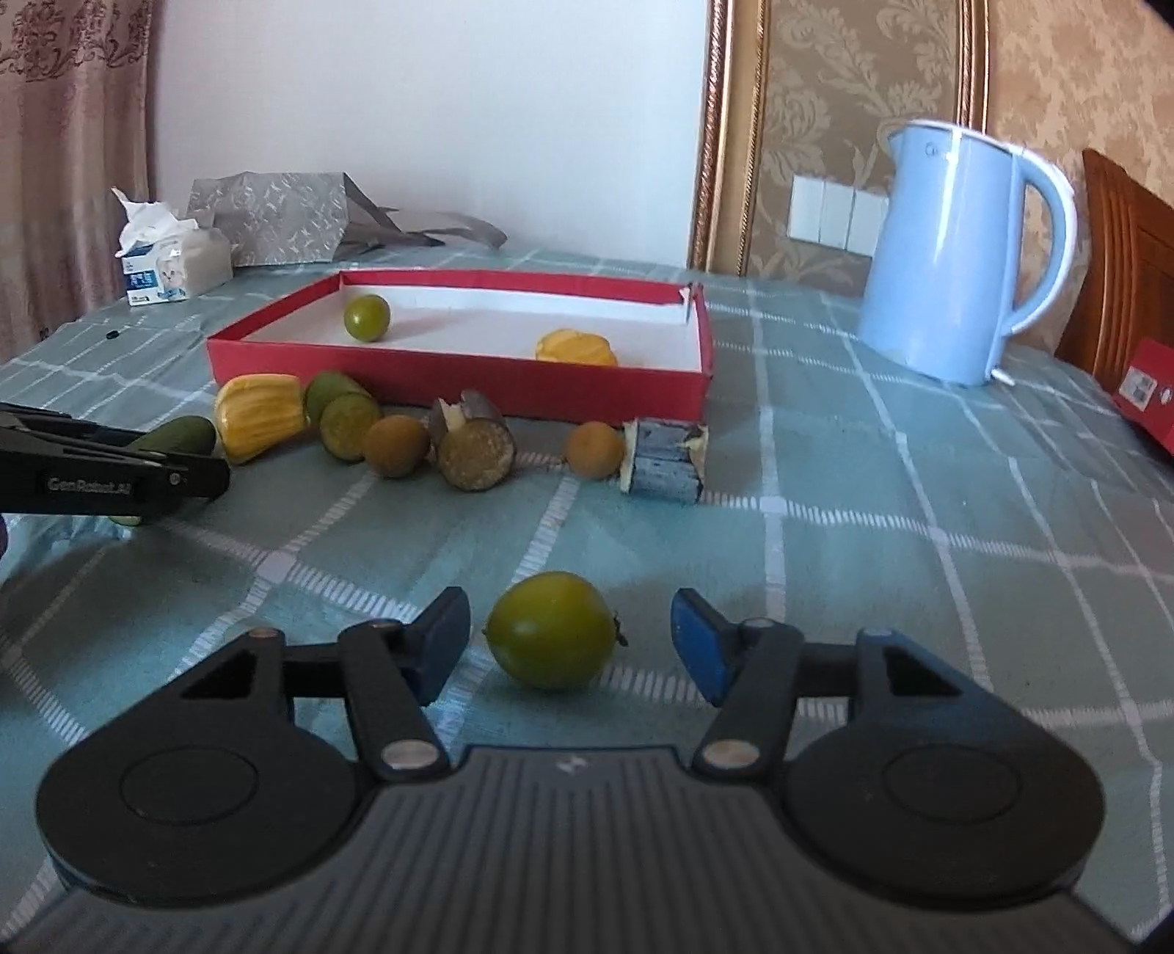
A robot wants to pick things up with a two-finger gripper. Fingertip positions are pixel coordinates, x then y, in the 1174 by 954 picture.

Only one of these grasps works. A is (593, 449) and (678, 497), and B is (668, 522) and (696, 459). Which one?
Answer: B

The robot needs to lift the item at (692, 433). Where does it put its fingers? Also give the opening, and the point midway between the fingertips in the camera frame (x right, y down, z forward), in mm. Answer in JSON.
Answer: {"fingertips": [[544, 474], [721, 481]], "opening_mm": 78, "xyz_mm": [28, 6, 235]}

